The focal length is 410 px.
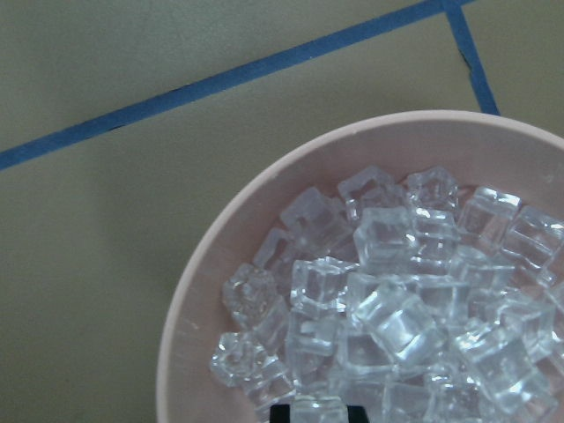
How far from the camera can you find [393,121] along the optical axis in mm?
142

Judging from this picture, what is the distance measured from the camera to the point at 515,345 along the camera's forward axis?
162 millimetres

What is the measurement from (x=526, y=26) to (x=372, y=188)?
5.96 inches

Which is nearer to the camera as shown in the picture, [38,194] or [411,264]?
[411,264]

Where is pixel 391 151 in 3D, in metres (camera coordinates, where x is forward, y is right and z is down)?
(0.172, 0.046, -0.025)

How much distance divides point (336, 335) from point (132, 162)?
151mm

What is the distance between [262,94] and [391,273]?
0.128m

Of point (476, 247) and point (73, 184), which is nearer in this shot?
point (476, 247)

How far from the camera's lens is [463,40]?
0.793 ft

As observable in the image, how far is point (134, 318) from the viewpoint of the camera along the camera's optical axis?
239 mm

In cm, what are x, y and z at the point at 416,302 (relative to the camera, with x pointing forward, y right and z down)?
(18.0, 5.9, 4.1)

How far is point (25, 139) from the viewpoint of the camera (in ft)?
0.783

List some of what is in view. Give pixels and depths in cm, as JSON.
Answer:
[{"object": "ice", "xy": [388, 299], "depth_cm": 17.9}, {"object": "pink bowl", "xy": [190, 317], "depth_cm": 15.4}]

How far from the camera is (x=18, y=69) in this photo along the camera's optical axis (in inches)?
9.40

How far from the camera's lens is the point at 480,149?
0.164 meters

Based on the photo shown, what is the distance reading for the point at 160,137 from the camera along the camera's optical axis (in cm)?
23.9

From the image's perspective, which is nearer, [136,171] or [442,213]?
[442,213]

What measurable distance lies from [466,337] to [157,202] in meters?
0.175
